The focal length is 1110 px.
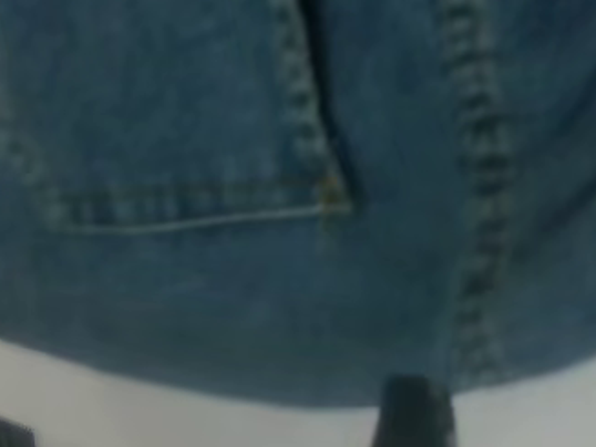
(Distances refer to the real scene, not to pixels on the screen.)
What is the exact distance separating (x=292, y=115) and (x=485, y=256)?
5.3cm

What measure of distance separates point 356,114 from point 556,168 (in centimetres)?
4.7

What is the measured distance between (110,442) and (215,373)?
3.77 inches

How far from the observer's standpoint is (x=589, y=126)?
191 mm

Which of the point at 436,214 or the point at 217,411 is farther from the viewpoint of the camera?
the point at 217,411

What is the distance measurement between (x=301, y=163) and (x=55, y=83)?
0.085 meters

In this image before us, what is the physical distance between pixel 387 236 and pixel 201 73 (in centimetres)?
5.9

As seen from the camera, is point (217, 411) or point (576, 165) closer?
point (576, 165)

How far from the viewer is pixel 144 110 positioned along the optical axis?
0.272 metres

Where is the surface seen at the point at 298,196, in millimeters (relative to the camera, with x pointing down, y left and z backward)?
(-6, 0, -246)

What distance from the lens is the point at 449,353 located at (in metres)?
0.230

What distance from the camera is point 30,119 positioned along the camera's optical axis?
0.306m

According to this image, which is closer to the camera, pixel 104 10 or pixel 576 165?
pixel 576 165

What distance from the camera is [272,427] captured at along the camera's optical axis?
1.006 feet

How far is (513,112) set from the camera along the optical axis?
20.2 cm

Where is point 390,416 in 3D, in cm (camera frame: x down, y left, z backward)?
(2.0, -0.9, -11.4)

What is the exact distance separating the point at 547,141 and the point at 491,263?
0.029m

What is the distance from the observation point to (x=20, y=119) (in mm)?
310

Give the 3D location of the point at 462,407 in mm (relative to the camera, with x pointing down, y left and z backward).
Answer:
(42, -37, -256)

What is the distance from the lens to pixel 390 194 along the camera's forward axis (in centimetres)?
22.9

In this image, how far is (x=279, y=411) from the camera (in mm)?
302
